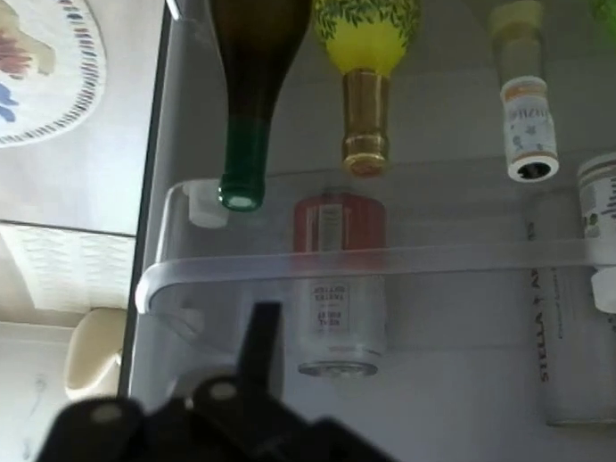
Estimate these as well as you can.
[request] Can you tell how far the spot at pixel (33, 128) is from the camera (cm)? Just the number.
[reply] 188.1
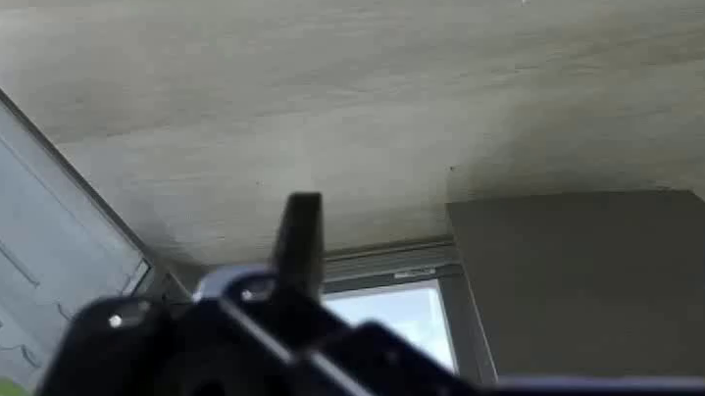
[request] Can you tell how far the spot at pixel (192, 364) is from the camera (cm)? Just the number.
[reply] 11.5
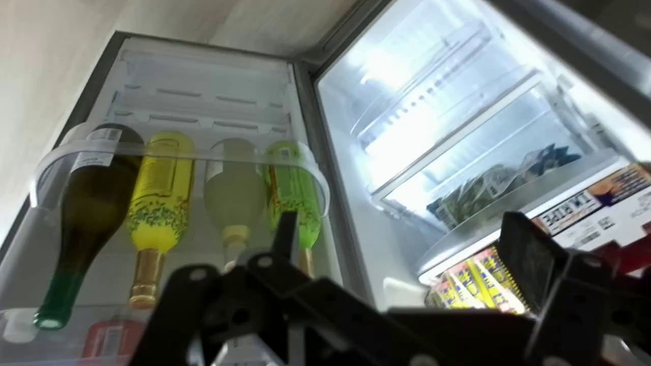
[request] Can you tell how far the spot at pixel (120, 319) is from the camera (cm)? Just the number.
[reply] 43.5
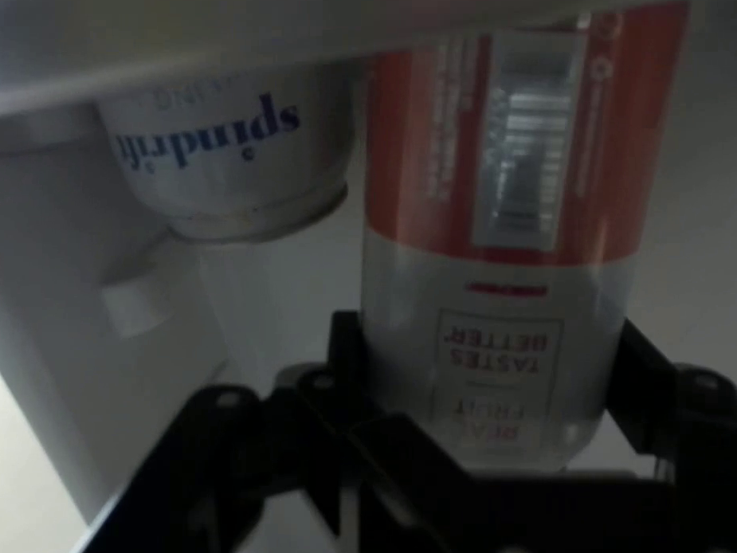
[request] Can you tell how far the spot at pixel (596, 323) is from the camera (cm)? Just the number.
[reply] 12.4
